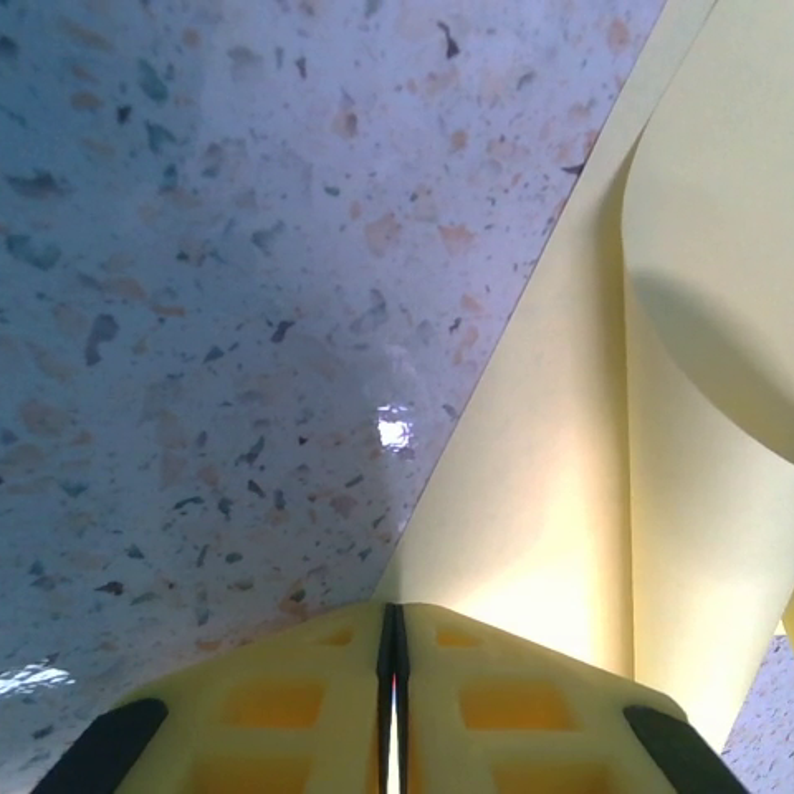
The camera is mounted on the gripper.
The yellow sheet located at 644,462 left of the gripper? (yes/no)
No
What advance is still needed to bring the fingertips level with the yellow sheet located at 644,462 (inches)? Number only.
0.6
